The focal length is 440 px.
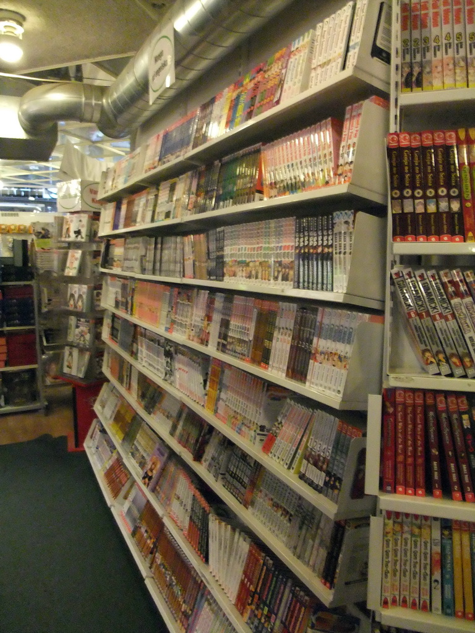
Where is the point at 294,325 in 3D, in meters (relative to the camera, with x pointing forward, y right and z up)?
(1.41, 0.18, -0.03)

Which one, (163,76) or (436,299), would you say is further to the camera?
(163,76)

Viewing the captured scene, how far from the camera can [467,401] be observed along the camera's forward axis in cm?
104

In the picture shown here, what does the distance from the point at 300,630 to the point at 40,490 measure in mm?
2787

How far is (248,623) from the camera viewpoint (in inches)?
59.6

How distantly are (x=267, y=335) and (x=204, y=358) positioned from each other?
0.62m

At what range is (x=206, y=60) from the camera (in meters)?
2.10

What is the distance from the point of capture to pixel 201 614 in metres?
1.84

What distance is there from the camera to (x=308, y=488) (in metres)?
1.26

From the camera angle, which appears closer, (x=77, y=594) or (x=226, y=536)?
(x=226, y=536)

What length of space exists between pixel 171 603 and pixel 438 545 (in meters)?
1.54

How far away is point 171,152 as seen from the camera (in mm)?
2244

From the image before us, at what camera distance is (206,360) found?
206 centimetres

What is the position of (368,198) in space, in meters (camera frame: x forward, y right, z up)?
(1.17, 0.35, 0.32)

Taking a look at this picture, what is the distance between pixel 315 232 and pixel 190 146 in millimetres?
1011

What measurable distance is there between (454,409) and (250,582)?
1.01 meters

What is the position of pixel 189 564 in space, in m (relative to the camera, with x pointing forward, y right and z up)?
(2.08, -0.23, -1.19)

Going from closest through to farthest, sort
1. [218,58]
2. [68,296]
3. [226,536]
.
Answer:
1. [226,536]
2. [218,58]
3. [68,296]

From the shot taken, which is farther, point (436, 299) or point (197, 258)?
point (197, 258)

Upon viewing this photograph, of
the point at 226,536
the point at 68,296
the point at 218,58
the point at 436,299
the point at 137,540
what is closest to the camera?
the point at 436,299

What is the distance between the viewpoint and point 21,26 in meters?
2.76

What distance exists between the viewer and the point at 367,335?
1.16 m

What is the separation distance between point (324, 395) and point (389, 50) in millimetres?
966
